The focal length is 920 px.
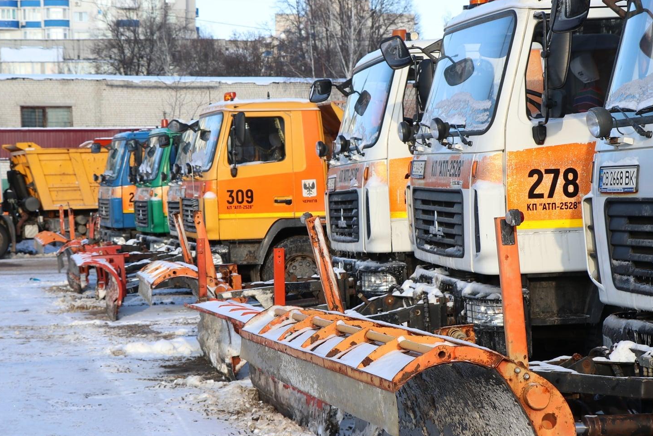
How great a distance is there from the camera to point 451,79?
6.79 metres

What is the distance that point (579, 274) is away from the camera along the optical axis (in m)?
5.97

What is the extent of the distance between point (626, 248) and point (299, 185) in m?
8.06

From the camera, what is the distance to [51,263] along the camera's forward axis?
881 inches

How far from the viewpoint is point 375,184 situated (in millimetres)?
8522

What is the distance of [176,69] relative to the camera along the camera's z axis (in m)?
56.7

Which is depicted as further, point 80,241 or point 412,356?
point 80,241

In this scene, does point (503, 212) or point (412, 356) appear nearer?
point (412, 356)

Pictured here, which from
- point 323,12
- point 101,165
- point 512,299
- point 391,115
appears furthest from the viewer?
point 323,12

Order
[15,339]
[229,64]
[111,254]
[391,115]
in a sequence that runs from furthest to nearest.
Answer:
1. [229,64]
2. [111,254]
3. [15,339]
4. [391,115]

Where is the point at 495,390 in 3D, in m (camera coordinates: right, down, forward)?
(0.69, 0.71, 3.75)

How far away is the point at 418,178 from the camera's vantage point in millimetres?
7073

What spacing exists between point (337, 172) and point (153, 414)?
337cm

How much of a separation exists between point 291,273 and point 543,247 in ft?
22.5

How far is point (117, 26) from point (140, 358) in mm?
53071

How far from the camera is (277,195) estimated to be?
40.7ft

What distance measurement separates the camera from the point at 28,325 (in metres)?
12.2

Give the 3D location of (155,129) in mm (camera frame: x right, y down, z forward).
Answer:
(-3513, -1818, 19048)

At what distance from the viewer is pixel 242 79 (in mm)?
39930

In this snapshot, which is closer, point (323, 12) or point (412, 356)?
point (412, 356)

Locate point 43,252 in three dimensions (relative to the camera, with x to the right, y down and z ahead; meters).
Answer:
(-7.45, 0.91, 24.39)

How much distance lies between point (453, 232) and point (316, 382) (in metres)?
2.21

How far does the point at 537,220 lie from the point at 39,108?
35.8 m
